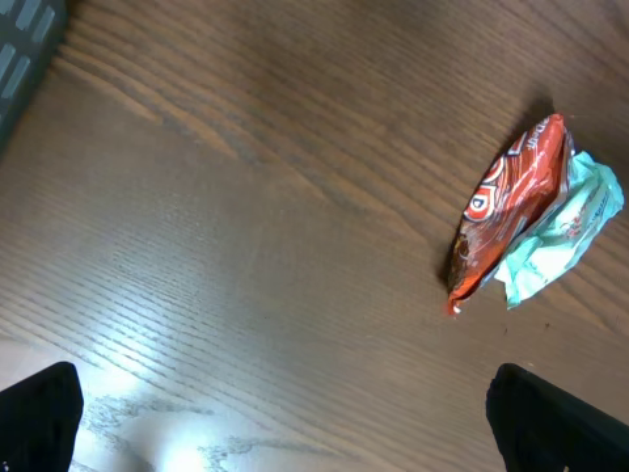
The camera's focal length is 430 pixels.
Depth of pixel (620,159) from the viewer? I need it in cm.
36.8 centimetres.

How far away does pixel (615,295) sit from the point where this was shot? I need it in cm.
37.8 centimetres.

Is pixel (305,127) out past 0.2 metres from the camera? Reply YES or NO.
YES.

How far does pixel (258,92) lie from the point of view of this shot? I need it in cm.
30.7 centimetres.

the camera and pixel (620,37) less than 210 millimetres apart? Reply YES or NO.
NO.

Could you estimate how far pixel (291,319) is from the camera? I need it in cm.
32.6 centimetres.

